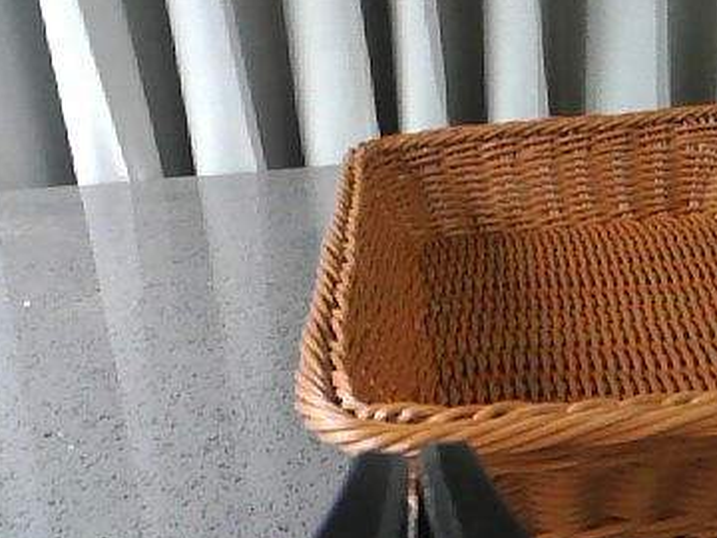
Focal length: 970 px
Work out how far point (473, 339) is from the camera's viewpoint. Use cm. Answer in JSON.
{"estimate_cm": 42.7}
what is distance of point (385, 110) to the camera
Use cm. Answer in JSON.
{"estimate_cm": 79.2}
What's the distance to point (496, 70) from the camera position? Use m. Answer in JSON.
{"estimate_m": 0.766}
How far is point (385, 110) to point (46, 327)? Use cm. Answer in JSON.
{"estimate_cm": 35.9}
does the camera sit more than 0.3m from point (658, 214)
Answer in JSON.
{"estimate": true}
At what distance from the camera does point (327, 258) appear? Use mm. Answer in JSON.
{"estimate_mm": 383}
